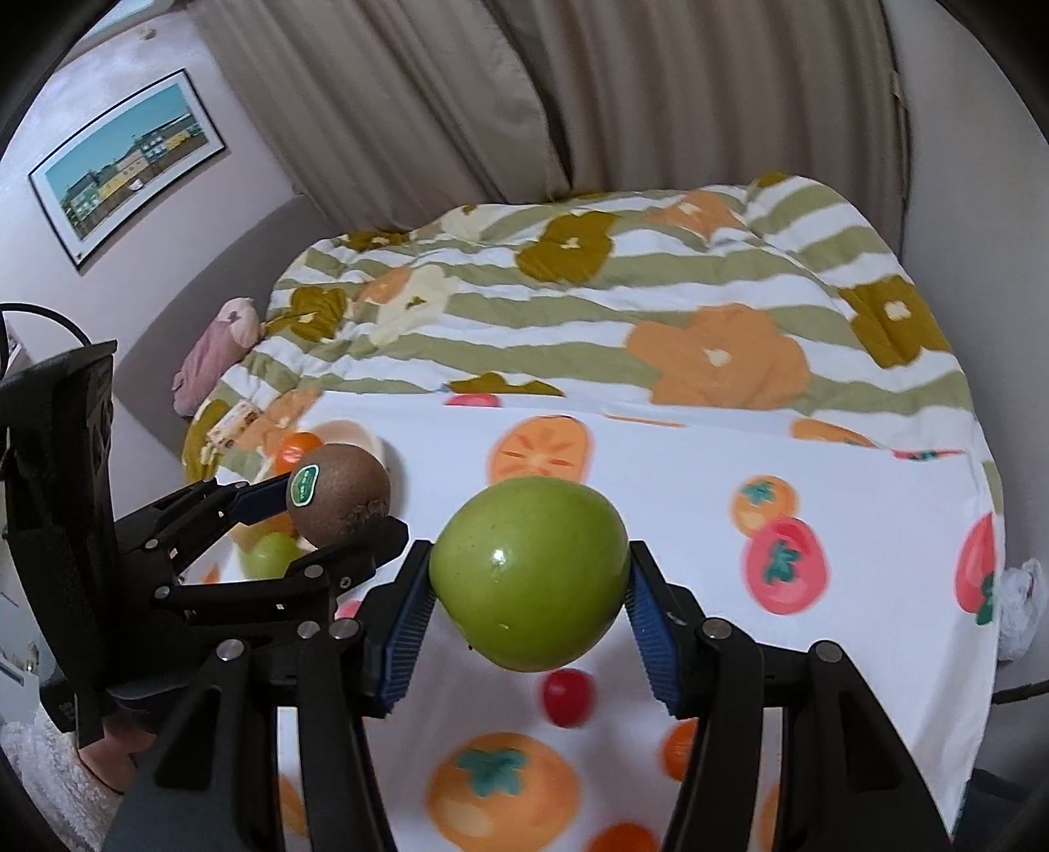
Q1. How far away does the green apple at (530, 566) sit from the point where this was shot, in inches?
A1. About 3 in.

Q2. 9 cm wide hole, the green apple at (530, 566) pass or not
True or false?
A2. True.

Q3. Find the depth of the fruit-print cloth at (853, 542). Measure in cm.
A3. About 19 cm.

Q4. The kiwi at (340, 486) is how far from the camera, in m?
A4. About 0.15 m.

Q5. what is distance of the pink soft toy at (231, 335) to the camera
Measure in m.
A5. About 0.89 m.

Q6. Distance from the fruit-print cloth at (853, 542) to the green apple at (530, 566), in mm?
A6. About 235 mm.

